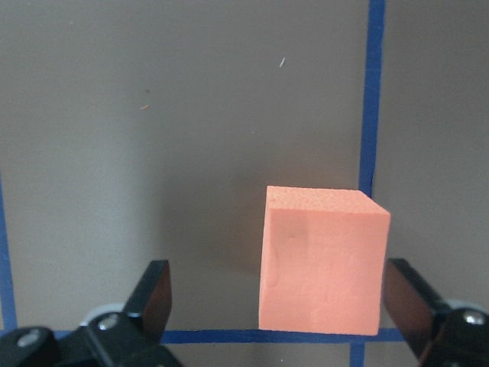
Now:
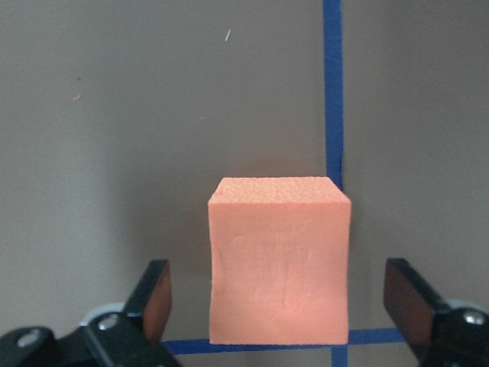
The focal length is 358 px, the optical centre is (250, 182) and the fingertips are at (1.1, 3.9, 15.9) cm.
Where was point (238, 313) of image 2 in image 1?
[286, 303]
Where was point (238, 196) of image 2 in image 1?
[291, 203]
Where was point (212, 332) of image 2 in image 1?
[262, 318]
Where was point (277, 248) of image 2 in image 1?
[324, 249]
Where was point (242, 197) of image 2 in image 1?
[296, 204]
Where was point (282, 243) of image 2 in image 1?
[329, 246]
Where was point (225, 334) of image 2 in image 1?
[273, 321]
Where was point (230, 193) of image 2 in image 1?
[283, 200]
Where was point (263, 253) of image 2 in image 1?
[312, 253]
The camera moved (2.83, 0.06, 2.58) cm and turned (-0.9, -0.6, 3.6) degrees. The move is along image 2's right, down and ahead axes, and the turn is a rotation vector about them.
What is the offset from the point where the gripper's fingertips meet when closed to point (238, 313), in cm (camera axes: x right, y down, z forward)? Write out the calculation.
Same point in image 1: (286, 303)
Lens distortion: small
With the camera's turn undone = (286, 303) rotated by (0.9, 0.6, -3.6) degrees = (297, 294)
Disparity in x = 297 - 238 = 59 px
Pixels from centre = 297 - 250 = 47 px
Depth = (focal length * move right - pixels from centre * move ahead) / disparity = (358 * 2.83 - 47 * 2.58) / 59 = (1013.14 - 121.26) / 59 = 891.88 / 59 = 15.1 cm
Right of the camera = (x - centre x) * depth / focal length = (238 - 250) * 15.1 / 358 = -0.5 cm
Down from the camera = (y - centre y) * depth / focal length = (313 - 182) * 15.1 / 358 = 5.5 cm
Offset = (right, down, depth) - fingertips = (-0.5, 5.5, 15.1) - (1.1, 3.9, 15.9) = (-1.6, 1.6, -0.8) cm
Is that point where the fingertips would close? maybe
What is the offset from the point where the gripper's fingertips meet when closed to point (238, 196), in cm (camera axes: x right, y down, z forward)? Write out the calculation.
Same point in image 1: (291, 203)
Lens distortion: small
With the camera's turn undone = (291, 203) rotated by (0.9, 0.6, -3.6) degrees = (296, 195)
Disparity in x = 296 - 238 = 58 px
Pixels from centre = 296 - 250 = 46 px
Depth = (focal length * move right - pixels from centre * move ahead) / disparity = (358 * 2.83 - 46 * 2.58) / 58 = (1013.14 - 118.68) / 58 = 894.46 / 58 = 15.4 cm
Right of the camera = (x - centre x) * depth / focal length = (238 - 250) * 15.4 / 358 = -0.5 cm
Down from the camera = (y - centre y) * depth / focal length = (196 - 182) * 15.4 / 358 = 0.6 cm
Offset = (right, down, depth) - fingertips = (-0.5, 0.6, 15.4) - (1.1, 3.9, 15.9) = (-1.6, -3.3, -0.5) cm
Is that point where the fingertips would close? no
